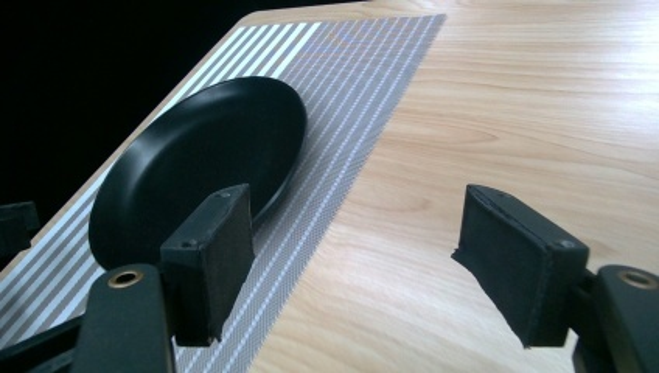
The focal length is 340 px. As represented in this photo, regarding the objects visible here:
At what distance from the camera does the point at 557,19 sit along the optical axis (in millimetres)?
267

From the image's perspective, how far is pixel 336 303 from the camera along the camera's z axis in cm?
19.7

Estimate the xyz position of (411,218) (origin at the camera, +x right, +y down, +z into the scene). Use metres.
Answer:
(0.051, 0.020, 0.211)

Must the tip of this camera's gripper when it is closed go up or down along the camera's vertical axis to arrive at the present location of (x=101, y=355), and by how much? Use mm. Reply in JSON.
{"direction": "down", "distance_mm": 18}

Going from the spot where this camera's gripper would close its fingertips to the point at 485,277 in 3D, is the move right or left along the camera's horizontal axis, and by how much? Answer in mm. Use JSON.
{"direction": "right", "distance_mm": 32}

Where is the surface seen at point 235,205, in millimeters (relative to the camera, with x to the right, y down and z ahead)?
(-24, 5, 87)

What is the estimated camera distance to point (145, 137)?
34.4 cm

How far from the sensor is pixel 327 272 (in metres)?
0.21

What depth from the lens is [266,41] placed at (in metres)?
0.43

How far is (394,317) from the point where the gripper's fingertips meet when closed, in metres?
0.10

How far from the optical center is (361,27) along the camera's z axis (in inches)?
14.37

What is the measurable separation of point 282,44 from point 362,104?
0.18 meters

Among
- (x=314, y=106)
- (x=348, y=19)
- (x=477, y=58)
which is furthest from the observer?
(x=348, y=19)

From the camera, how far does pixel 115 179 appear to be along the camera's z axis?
31.8 cm

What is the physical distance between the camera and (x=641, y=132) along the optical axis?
0.19 metres

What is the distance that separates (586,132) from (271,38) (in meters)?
0.36

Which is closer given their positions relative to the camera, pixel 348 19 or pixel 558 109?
pixel 558 109

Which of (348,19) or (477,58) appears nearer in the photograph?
(477,58)

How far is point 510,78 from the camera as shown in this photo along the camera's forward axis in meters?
0.25

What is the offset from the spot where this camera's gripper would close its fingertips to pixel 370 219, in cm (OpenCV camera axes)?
(1.8, 1.6, 10.9)

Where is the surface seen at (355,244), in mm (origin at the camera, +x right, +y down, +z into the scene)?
(17, 37, 215)

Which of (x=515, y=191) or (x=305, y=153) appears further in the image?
(x=305, y=153)

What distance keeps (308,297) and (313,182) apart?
88mm

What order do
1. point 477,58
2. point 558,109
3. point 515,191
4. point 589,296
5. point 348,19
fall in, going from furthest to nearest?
1. point 348,19
2. point 477,58
3. point 558,109
4. point 515,191
5. point 589,296

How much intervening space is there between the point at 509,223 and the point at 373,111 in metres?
0.21

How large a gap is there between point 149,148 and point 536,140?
338 millimetres

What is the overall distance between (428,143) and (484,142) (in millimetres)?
37
